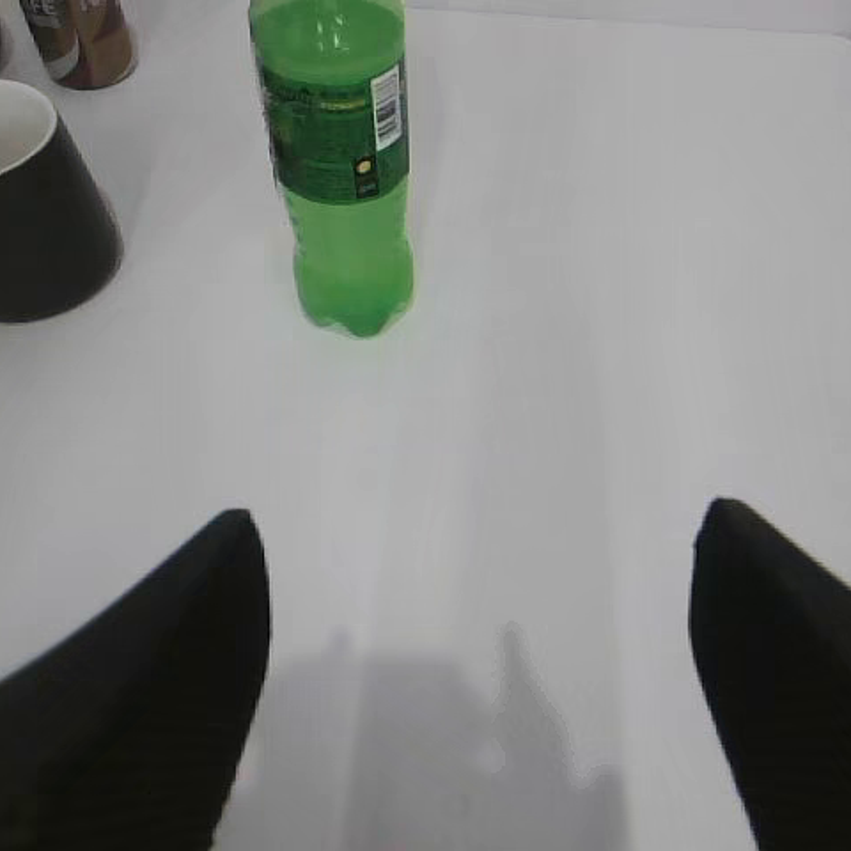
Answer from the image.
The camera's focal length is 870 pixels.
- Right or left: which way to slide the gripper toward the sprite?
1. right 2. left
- 2. left
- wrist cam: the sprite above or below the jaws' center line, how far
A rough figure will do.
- 10 mm up
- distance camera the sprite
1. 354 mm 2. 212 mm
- 1. 354 mm
